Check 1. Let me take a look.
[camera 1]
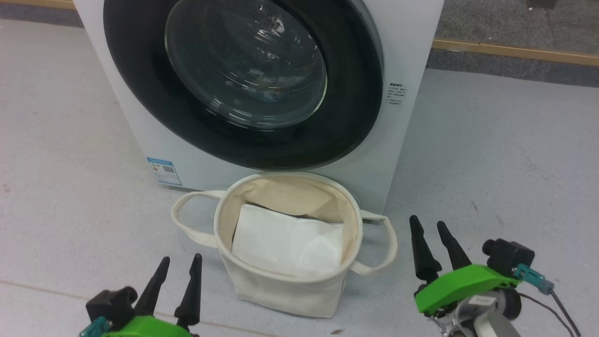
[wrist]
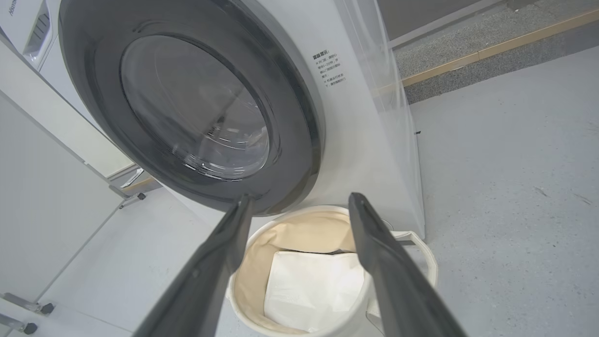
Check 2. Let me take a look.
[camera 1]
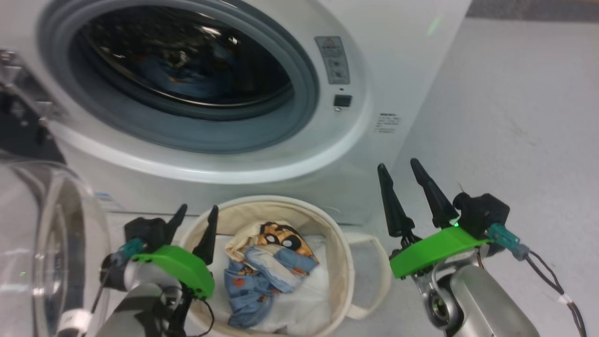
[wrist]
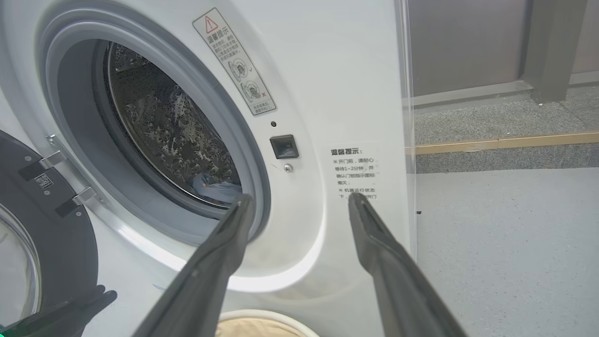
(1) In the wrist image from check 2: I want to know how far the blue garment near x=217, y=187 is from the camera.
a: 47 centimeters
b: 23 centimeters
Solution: a
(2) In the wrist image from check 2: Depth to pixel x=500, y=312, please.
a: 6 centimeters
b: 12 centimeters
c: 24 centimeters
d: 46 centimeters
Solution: d
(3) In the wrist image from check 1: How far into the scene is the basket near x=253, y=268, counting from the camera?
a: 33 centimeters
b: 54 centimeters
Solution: b
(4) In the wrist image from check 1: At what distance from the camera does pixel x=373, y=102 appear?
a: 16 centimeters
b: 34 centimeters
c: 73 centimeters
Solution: b
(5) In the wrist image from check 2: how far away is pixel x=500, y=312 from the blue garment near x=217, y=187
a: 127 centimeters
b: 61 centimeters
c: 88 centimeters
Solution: b
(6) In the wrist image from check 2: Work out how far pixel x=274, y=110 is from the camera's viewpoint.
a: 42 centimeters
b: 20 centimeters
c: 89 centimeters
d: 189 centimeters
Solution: b
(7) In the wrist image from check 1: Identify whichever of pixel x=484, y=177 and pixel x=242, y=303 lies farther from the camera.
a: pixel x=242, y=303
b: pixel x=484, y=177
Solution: b
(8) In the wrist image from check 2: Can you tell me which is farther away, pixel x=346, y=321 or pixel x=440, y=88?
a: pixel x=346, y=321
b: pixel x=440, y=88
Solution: b
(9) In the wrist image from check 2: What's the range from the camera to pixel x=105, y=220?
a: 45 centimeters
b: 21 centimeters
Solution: a
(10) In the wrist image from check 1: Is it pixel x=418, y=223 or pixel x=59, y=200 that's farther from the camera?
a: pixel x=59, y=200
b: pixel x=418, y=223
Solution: a
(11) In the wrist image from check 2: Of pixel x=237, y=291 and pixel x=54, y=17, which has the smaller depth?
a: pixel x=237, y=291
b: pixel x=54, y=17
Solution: b
